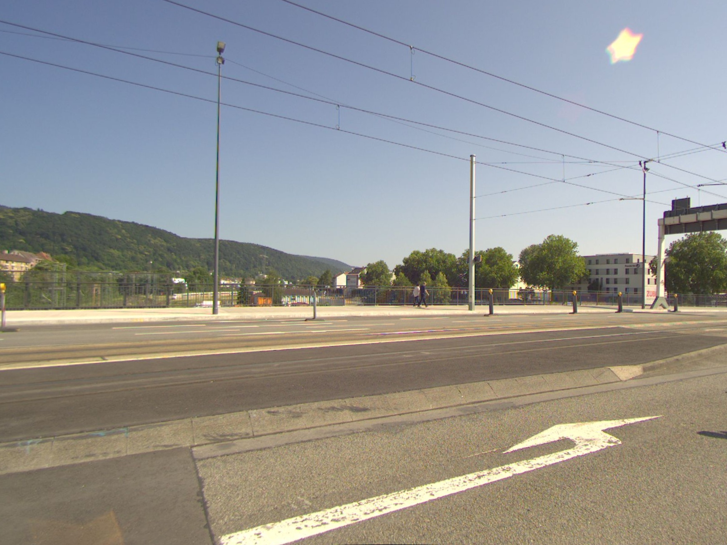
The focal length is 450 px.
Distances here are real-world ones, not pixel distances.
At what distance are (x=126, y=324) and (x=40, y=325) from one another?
260cm

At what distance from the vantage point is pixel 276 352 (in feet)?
25.9

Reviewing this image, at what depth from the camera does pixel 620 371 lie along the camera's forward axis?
6.83m

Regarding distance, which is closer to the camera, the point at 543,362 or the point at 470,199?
the point at 543,362

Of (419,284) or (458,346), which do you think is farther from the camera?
(419,284)

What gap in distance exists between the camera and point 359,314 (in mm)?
22221

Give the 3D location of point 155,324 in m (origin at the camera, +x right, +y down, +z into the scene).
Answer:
(-7.40, 1.77, 16.47)

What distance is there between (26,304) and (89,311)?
4593 mm

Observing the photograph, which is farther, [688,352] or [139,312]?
[139,312]

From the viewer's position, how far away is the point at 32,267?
73.8 ft

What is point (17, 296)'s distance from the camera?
73.1ft

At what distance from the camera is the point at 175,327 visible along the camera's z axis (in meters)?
14.7

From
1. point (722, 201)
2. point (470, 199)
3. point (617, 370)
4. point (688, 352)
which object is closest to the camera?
point (617, 370)

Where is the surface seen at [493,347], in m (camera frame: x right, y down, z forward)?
(2.55, 1.40, 8.58)

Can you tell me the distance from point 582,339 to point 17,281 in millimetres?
24419

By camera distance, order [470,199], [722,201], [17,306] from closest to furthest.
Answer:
[17,306], [470,199], [722,201]

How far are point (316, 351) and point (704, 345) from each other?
8.38m

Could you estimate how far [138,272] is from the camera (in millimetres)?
24532

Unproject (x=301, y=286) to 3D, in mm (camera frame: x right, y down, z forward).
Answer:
(-3845, 822, 28105)

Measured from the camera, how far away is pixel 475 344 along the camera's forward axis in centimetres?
900

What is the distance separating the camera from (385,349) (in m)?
8.41

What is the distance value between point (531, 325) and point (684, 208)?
109 ft

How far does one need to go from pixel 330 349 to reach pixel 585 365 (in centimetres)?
433
